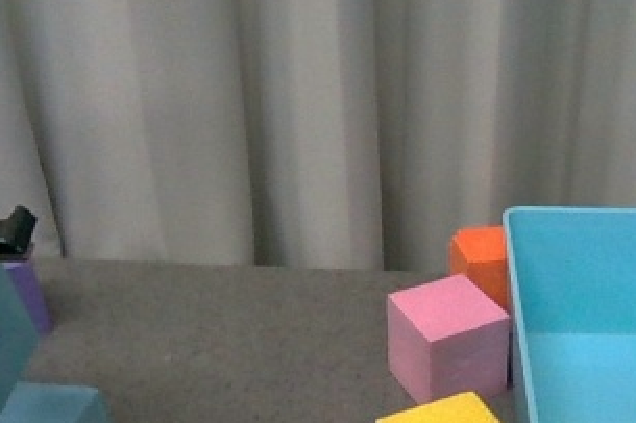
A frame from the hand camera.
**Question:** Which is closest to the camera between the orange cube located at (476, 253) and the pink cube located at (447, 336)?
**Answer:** The pink cube is in front.

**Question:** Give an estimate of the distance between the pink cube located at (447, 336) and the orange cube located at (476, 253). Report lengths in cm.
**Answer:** Around 10.8 cm, point to point.

